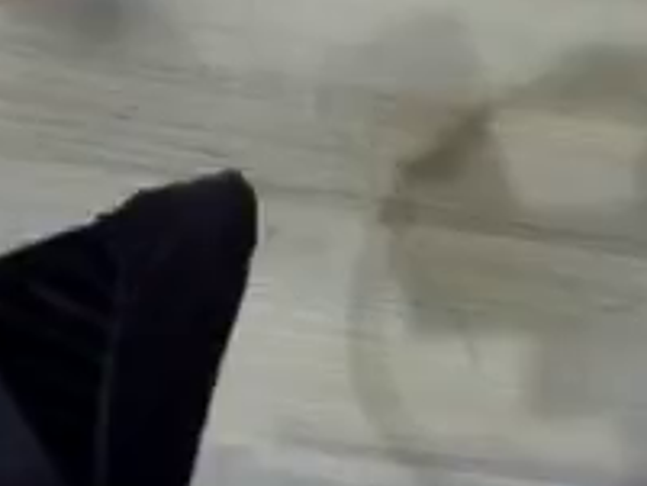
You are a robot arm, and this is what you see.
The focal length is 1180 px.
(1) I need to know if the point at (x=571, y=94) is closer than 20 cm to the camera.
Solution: No
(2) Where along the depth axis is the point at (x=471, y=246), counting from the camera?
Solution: Estimated at 0.439 m.
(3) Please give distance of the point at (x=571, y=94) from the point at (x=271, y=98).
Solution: Approximately 0.112 m.
